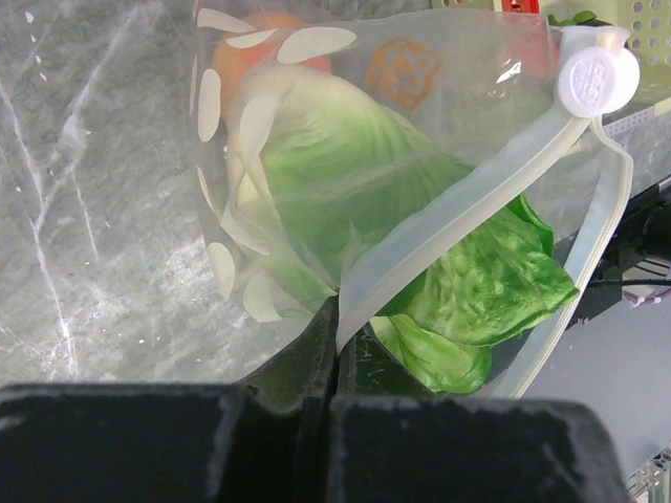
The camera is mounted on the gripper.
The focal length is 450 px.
Q: I want to know how far point (61,239) is from the camera. Report lengths in centimetres. Digits only.
A: 29.6
Q: Please report how much more distance separates the camera from point (605,366) than from point (476,238). Report lengths in centimetres. Digits only.
A: 42.6
Q: Not the pixel distance, the real one: how far is point (61,239) from point (118,259), in centimetres? Digits only.
A: 3.5
Q: Find which of point (136,269) and point (112,65) lies farther from the camera.
A: point (136,269)
Q: Estimate depth: point (115,357). Report lengths in centimetres. Digits only.
A: 33.3
Q: Tell me the distance from the camera to point (118,259). Report lengths in centimetres. Digits only.
A: 31.2
Q: How far apart are point (136,269) and point (115,357) in real space, point to point, in centimetres? Digits only.
A: 6.9
Q: Find the distance between point (476,238) and point (605,366). Report lengths in centimetres. Digits only.
A: 54.9
